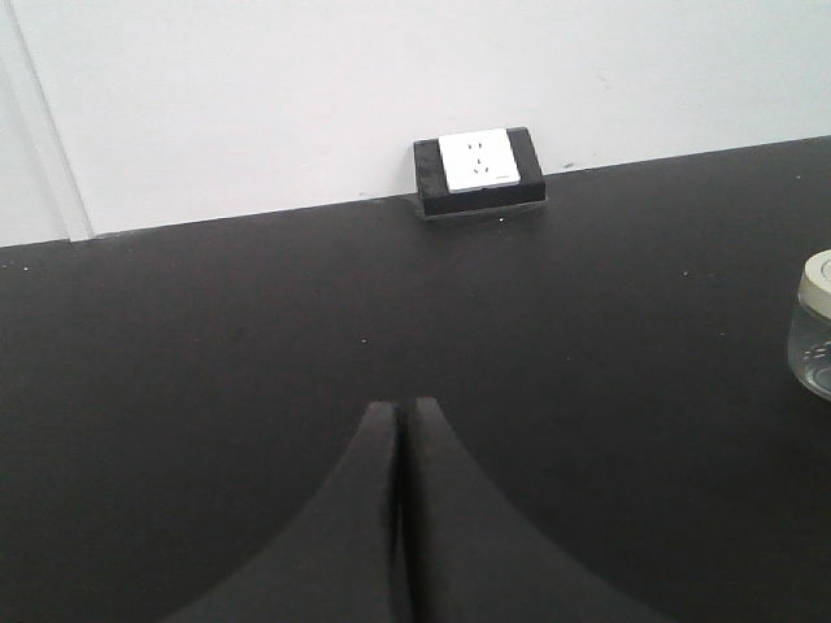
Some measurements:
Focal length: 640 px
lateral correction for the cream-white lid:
Right
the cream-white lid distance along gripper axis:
0.254 m
